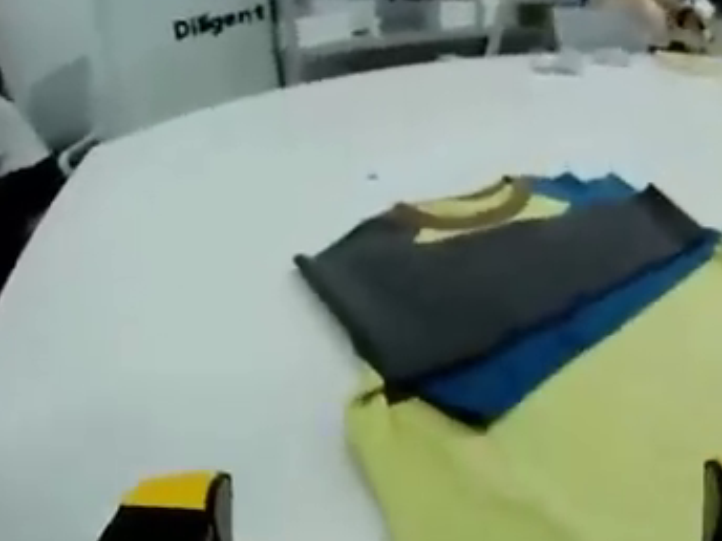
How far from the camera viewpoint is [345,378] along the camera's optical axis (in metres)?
0.259

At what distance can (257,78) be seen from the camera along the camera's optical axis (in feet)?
7.889

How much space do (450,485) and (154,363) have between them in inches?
8.61

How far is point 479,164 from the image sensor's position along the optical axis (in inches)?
18.84

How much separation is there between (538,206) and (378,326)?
204 millimetres

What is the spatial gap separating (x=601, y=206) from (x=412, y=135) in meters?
0.293

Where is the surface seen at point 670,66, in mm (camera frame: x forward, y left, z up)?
(987, -885, 627)

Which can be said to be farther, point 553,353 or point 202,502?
point 553,353

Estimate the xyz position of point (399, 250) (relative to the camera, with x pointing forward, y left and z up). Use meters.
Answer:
(0.349, -0.030, 0.016)

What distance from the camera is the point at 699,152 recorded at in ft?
1.530

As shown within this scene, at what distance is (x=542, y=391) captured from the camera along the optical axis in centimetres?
22.4

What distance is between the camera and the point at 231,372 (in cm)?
27.6

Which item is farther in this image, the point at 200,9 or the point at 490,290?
the point at 200,9

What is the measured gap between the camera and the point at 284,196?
474 millimetres

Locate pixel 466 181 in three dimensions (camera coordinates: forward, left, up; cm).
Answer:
(44.4, -10.7, 9.2)

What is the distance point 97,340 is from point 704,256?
0.504 metres

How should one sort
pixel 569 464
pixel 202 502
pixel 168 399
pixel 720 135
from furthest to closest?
pixel 720 135 > pixel 168 399 > pixel 569 464 > pixel 202 502

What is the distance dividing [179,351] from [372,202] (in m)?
0.232

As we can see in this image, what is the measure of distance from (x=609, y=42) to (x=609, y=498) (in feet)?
4.986

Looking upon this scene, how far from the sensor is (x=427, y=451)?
0.680ft

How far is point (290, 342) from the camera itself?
0.290m

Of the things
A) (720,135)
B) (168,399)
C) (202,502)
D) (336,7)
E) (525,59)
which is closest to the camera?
(202,502)

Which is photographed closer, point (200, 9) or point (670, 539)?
point (670, 539)
